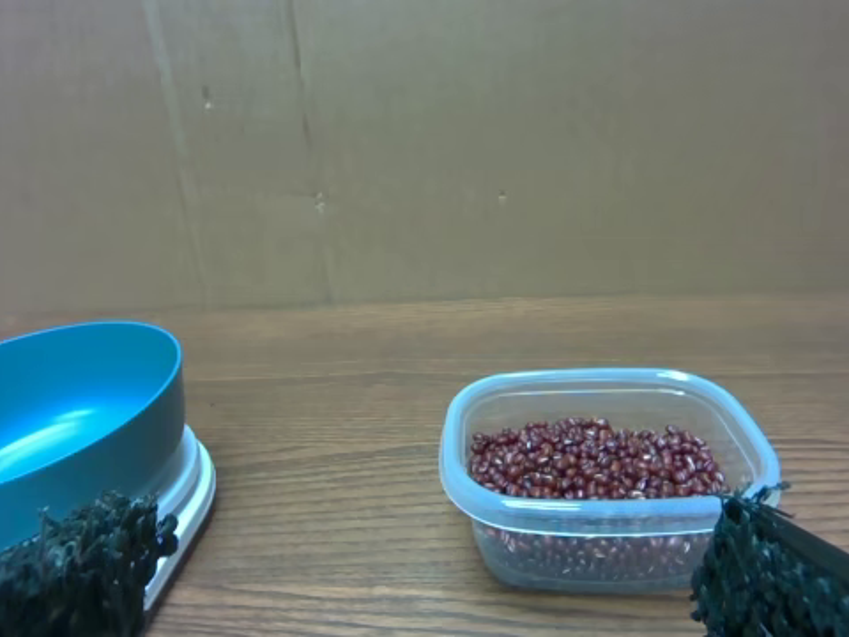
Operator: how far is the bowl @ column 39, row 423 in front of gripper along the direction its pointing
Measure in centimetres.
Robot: Looks like 23.4 cm.
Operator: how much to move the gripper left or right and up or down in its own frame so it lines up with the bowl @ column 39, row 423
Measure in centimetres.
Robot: Move 26.0 cm to the left and 14.6 cm down.
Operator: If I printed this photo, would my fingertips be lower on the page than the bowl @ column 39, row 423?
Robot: Yes.
